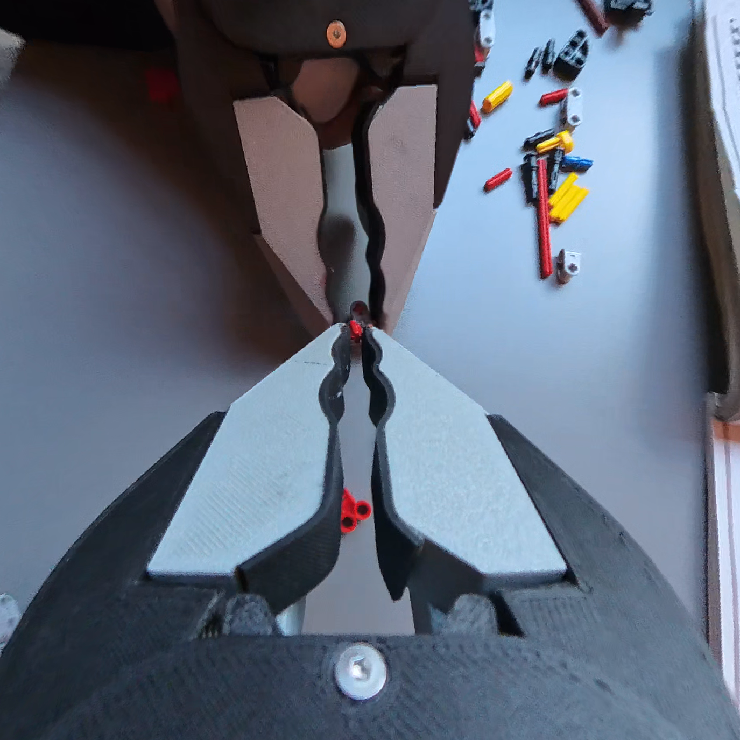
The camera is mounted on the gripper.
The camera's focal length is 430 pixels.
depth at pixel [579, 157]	9.0 in
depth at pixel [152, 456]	7.3 in
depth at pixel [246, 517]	2.8 in
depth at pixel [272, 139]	5.5 in
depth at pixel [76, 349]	7.5 in
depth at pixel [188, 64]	4.9 in
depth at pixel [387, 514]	2.9 in
